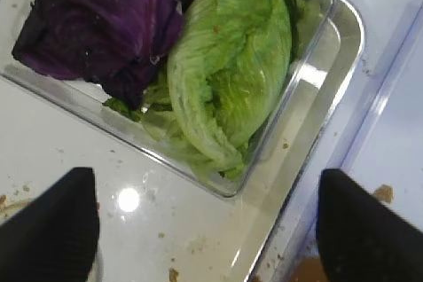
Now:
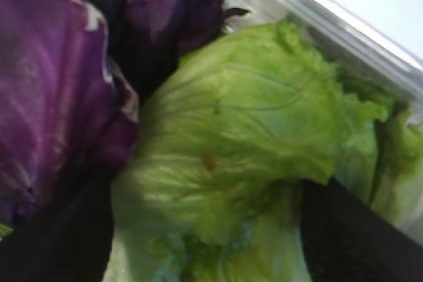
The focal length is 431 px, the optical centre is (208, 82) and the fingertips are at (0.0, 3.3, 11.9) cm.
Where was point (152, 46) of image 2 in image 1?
out of view
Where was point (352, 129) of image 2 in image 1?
[275, 2]
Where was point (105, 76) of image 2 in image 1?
out of view
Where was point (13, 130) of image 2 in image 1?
[131, 22]
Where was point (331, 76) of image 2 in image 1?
out of view
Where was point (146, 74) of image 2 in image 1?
out of view
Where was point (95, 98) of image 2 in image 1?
[165, 2]
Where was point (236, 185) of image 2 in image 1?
[229, 36]
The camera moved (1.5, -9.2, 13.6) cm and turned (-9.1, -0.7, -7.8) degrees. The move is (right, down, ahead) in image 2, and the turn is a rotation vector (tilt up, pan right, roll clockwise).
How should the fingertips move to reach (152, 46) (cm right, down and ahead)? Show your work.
In image 1: out of view, so can't triangulate
Depth: about 11.9 cm
Right of the camera = (x - centre x) * depth / focal length = (152 - 208) * 11.9 / 431 = -1.5 cm
Down from the camera = (y - centre y) * depth / focal length = (46 - 82) * 11.9 / 431 = -1.0 cm
From the fingertips = (right, down, depth) - fingertips = (-1.5, -1.0, 11.9) - (0.0, 3.3, 11.9) = (-1.5, -4.3, 0.0) cm
Between the fingers? no
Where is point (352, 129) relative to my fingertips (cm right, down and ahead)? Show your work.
In image 1: (275, 2)
Lens distortion: small
With the camera's turn undone = (275, 2) rotated by (9.1, 0.7, 7.8) degrees = (299, -61)
Parallax in y = -61 - 129 = -190 px
Pixels from centre = -61 - 82 = -143 px
Depth = (focal length * move down - pixels from centre * move ahead) / parallax = (431 * (-9.2) - (-143) * 13.6) / (-190) = (-3965.2 - (-1944.8)) / (-190) = -2020.4 / (-190) = 10.6 cm
Right of the camera = (x - centre x) * depth / focal length = (352 - 208) * 10.6 / 431 = 3.5 cm
Down from the camera = (y - centre y) * depth / focal length = (129 - 82) * 10.6 / 431 = 1.2 cm
From the fingertips = (right, down, depth) - fingertips = (3.5, 1.2, 10.6) - (0.0, 3.3, 11.9) = (3.5, -2.1, -1.3) cm
Between the fingers? no
